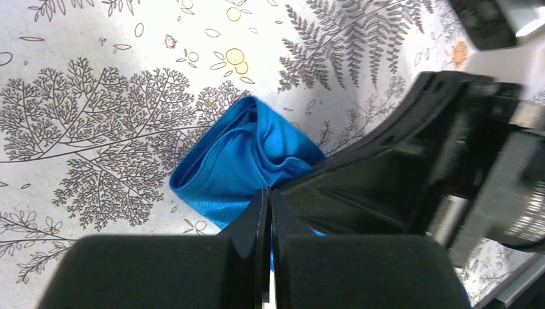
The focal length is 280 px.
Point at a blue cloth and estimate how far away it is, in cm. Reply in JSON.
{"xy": [252, 152], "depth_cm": 15.9}
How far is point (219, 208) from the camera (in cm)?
15.9
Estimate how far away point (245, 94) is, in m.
0.172
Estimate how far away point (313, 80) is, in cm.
19.0
